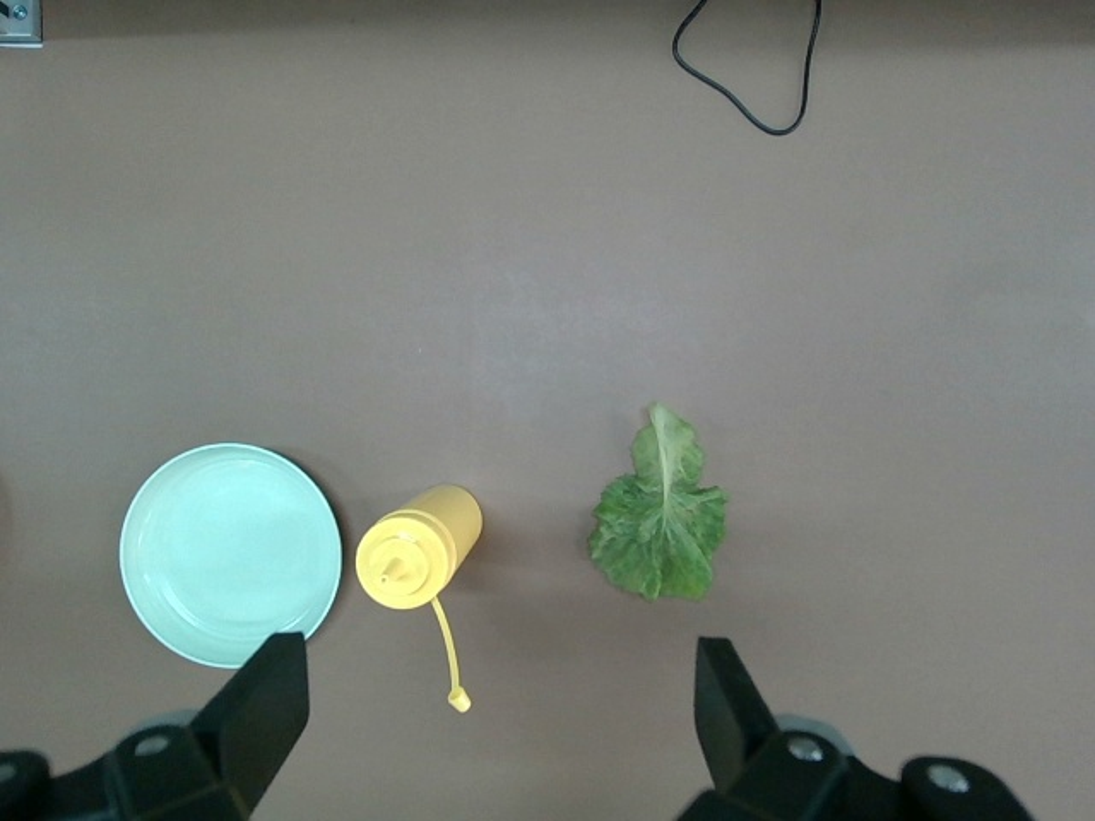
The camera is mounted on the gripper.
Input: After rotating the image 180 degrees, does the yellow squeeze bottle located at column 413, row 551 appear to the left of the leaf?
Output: No.
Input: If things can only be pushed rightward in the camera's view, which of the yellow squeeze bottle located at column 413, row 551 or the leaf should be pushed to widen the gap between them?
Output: The leaf.
